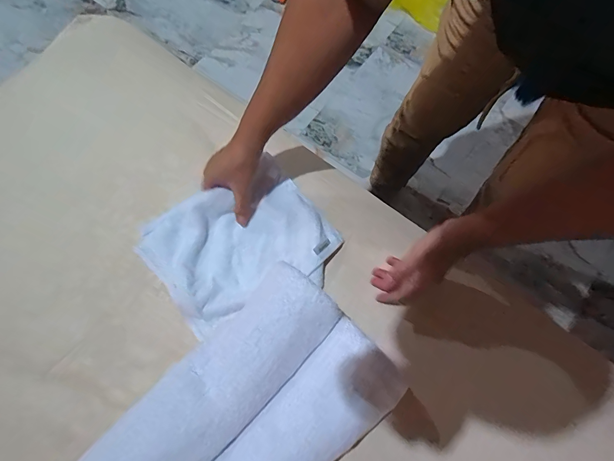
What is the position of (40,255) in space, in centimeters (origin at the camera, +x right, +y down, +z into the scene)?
(-40.0, 3.8, 51.2)

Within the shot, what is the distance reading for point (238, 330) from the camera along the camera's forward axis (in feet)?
1.348

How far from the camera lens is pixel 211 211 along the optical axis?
52.3 centimetres

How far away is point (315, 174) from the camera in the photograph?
58.4 centimetres

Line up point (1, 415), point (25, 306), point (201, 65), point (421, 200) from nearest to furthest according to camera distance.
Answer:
point (1, 415) < point (25, 306) < point (421, 200) < point (201, 65)

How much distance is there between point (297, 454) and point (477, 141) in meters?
1.048

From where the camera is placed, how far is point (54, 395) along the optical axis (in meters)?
0.459

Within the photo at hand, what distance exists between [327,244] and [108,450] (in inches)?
14.05

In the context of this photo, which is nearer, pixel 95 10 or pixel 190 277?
pixel 190 277

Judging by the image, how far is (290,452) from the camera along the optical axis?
0.361 m

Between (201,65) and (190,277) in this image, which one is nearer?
(190,277)

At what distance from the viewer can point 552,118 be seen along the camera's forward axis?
0.530 m

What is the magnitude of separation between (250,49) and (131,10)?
460 millimetres

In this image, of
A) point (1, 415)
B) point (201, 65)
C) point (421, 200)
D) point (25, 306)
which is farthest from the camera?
point (201, 65)

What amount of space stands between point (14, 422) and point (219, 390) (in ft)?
0.992

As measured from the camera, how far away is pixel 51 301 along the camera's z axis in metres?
0.501

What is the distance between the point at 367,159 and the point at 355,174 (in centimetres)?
6.1

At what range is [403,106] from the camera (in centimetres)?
70.7

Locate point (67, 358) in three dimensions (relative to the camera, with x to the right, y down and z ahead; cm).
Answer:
(-33.6, 18.0, 47.6)

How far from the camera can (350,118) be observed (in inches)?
46.55

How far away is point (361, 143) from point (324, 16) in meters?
0.800

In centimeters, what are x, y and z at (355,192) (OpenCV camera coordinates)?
(8.3, -6.5, 58.9)

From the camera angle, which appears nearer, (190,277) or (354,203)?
(190,277)
